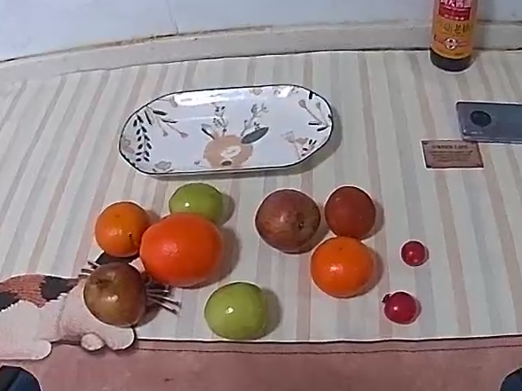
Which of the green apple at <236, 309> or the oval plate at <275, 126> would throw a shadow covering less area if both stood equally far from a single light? the green apple
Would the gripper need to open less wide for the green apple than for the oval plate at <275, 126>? yes
